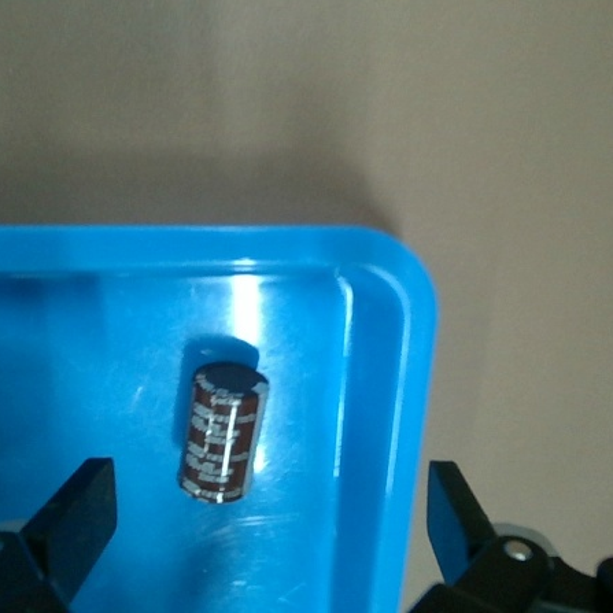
Prompt: What lateral offset do the fingertips have to make up to be aligned with the tray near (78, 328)?
(A) right: 7.4 cm
(B) left: 7.4 cm
Response: B

Prompt: Looking down the gripper's axis, how far ahead of the tips is the tray?
(A) 3.7 cm
(B) 2.6 cm
Response: A

Prompt: vertical distance from gripper axis to the tray (gripper frame)?
(A) down: 4.5 cm
(B) up: 4.5 cm
Response: B

